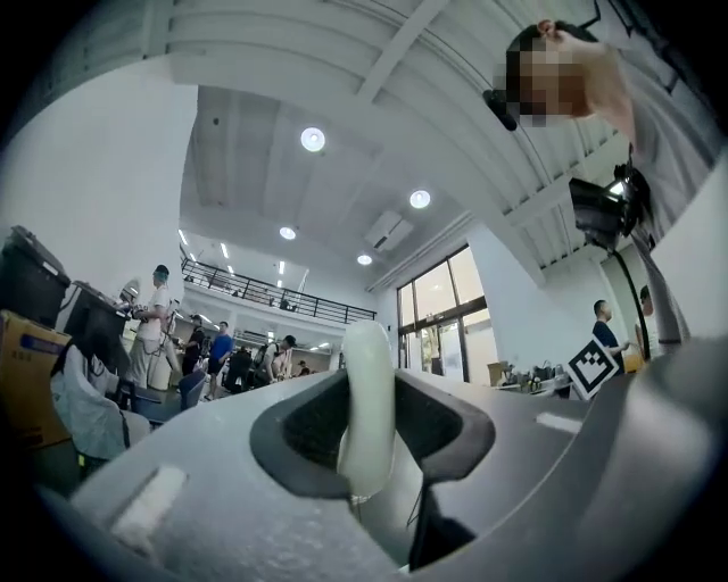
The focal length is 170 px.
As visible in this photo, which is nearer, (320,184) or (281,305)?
(320,184)

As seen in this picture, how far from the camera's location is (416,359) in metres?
5.019

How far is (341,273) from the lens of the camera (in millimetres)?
7244

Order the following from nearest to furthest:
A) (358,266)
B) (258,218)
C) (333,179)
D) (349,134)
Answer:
(349,134), (333,179), (258,218), (358,266)

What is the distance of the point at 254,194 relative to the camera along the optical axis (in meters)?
4.868

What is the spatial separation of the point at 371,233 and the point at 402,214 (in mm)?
1189

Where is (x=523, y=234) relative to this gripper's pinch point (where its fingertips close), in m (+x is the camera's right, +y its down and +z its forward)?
(2.007, -0.717, 1.595)

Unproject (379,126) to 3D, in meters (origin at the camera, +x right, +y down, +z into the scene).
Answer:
(0.081, -1.034, 0.872)

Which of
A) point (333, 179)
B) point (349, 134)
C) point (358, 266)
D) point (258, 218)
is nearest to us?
point (349, 134)

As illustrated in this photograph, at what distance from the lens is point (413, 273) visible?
6.197 meters

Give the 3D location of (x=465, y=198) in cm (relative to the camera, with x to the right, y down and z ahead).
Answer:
(86.8, -77.4, 129.3)

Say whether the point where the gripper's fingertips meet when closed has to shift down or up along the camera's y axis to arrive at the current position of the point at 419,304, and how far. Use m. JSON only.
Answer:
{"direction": "down", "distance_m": 0.561}

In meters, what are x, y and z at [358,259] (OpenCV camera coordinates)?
(-0.294, -0.983, 6.283)

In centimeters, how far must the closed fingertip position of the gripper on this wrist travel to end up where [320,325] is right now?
612.8

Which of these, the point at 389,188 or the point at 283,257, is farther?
the point at 283,257

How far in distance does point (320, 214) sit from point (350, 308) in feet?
12.416

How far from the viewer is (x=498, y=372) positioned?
2400 millimetres

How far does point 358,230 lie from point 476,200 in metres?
5.000

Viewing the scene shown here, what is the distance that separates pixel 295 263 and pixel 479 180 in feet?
20.842

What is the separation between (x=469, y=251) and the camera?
447.2 cm

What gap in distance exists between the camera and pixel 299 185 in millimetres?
4723

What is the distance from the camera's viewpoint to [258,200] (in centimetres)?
506.3

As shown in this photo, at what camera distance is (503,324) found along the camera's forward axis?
2924 millimetres

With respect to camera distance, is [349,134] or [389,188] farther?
[389,188]

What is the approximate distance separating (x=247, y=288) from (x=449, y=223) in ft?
22.195

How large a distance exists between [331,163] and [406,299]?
5172 mm

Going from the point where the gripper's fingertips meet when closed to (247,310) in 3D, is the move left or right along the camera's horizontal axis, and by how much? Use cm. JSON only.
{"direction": "left", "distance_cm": 375.6}
